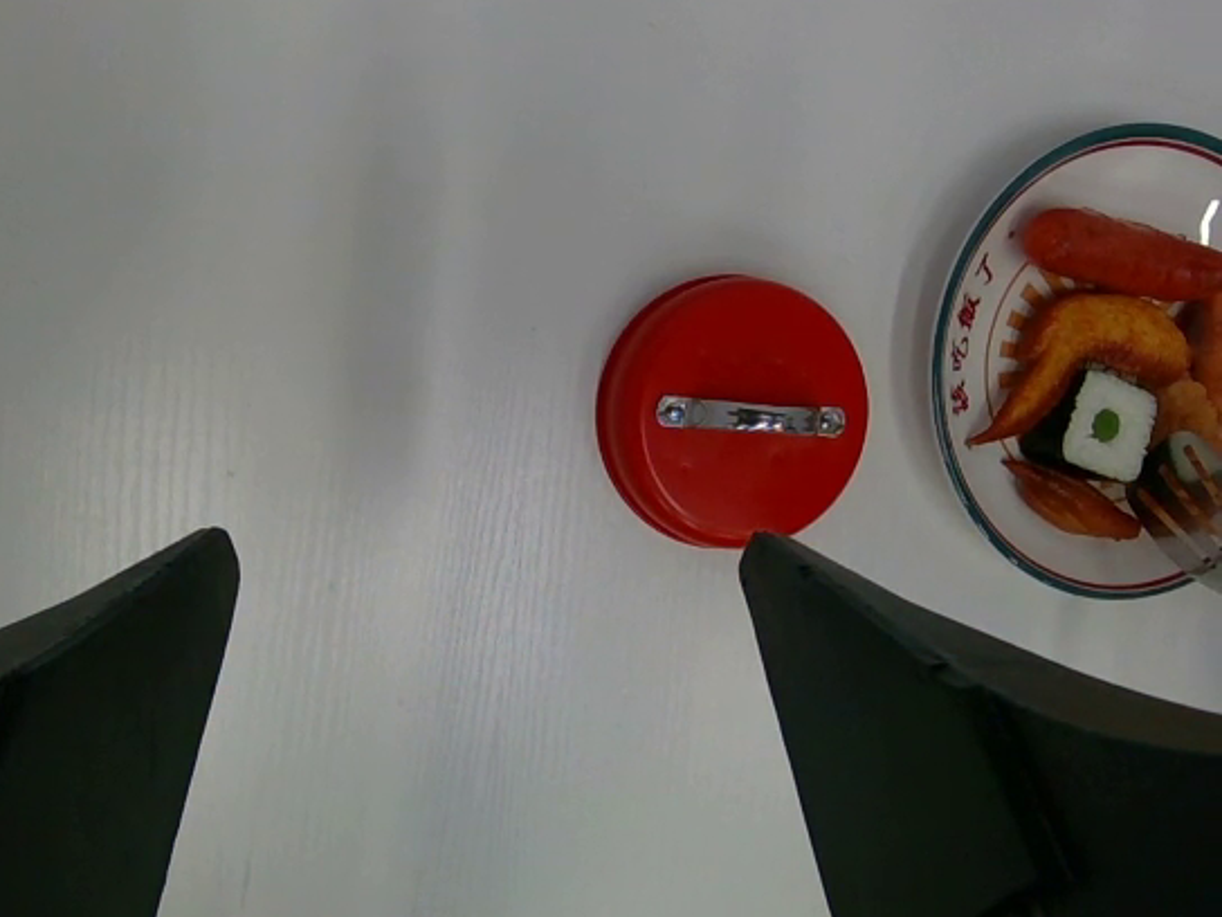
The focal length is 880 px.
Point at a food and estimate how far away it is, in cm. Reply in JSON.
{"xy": [1119, 255], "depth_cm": 34.8}
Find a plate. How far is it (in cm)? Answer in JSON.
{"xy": [1148, 174], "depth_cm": 36.6}
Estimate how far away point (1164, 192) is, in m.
0.370
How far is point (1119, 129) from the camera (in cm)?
35.6
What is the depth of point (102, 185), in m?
0.307
